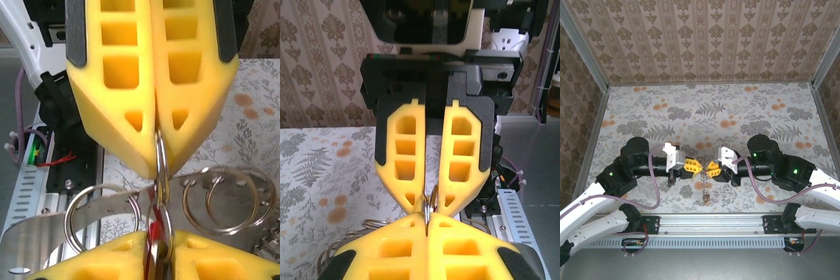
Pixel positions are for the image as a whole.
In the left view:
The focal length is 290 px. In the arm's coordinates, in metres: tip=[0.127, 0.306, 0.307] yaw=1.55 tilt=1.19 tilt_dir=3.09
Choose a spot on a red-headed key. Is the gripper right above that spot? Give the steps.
Red-headed key: pixel (154, 232)
Where the gripper would land: (158, 244)
Error right in the image ≈ -0.002 m
Error up in the image ≈ -0.001 m
Image right, in the arm's axes = (cos(yaw), sin(yaw)) = (cos(1.55), sin(1.55)) = (0.021, 1.000)
Image up, in the arm's axes = (-sin(yaw), cos(yaw)) = (-1.000, 0.021)
Move = error right × image right + error up × image up = -0.002 × (0.021, 1.000) + (-0.001) × (-1.000, 0.021) = (0.001, -0.002) m
Goal = tip + move = (0.127, 0.306) + (0.001, -0.002) = (0.128, 0.304) m
Length of the move = √(0.001² + (-0.002)²) = 0.002 m
Lined up (within 0.02 m)? 0.002 < 0.02, so yes
